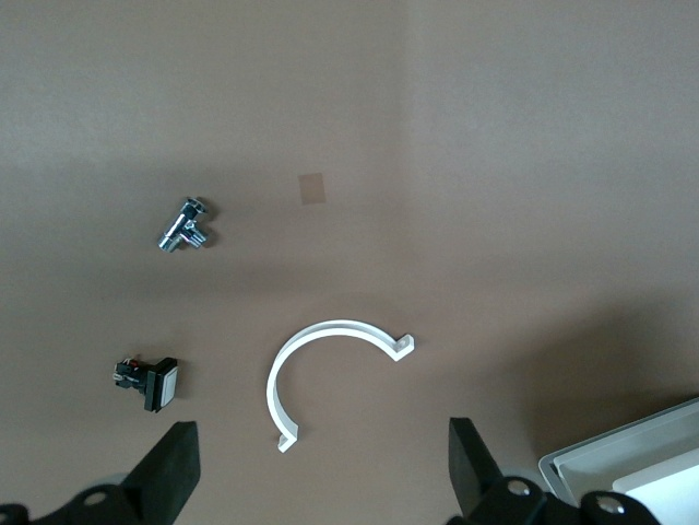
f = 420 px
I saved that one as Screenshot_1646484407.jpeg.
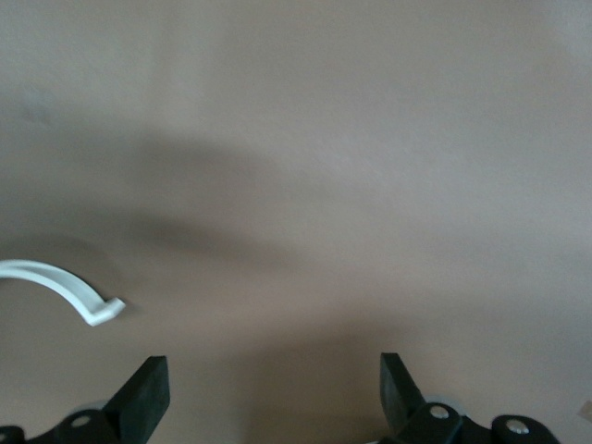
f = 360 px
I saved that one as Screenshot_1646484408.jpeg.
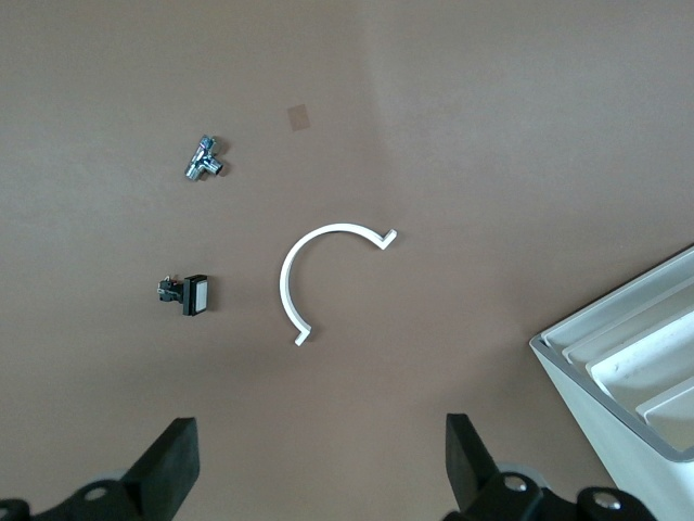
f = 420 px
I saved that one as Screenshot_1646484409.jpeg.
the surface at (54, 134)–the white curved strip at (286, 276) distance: 35.6 cm.
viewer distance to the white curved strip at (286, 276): 55.6 cm.
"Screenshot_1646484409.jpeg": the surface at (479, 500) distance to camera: 9.9 cm.
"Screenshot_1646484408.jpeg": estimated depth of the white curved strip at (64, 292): 32.5 cm.
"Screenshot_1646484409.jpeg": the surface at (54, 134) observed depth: 54.5 cm.
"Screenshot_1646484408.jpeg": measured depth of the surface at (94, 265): 34.6 cm.
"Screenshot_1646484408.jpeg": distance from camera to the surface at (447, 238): 37.7 cm.
